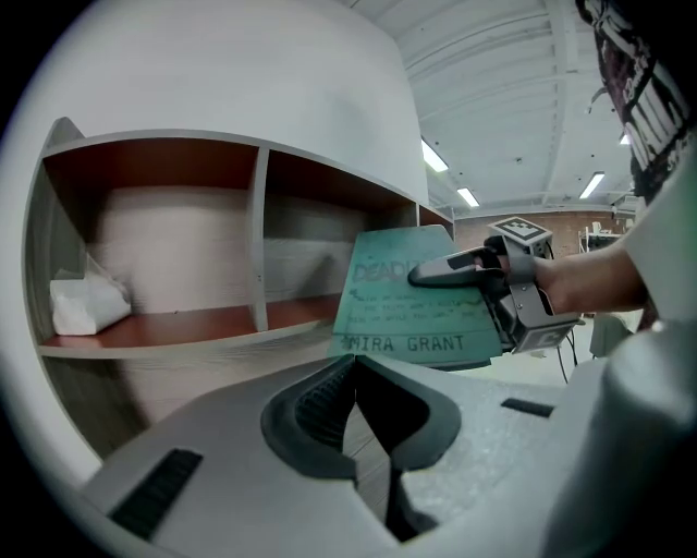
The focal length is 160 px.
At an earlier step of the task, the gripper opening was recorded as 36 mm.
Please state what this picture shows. A fisheye view from above a dark-jawed gripper shows a second gripper device, worn on a person's hand, holding a teal book in front of a shelving unit.
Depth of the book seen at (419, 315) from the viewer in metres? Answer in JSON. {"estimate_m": 0.162}
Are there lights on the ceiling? Yes, there are.
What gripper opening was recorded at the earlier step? 36 mm
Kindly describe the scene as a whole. The scene is an indoor space with a white wall, a white ceiling and a brick wall in the background. A shelving unit with reddish-brown surfaces stands on the left and holds a white, plastic-wrapped item. A person's arm extends from the right with a gripper device holding a teal book, while black gripper jaws occupy the lower foreground.
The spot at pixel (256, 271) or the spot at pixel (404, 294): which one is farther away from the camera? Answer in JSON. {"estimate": "spot at pixel (404, 294)"}
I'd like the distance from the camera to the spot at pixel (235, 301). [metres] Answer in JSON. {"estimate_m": 0.243}
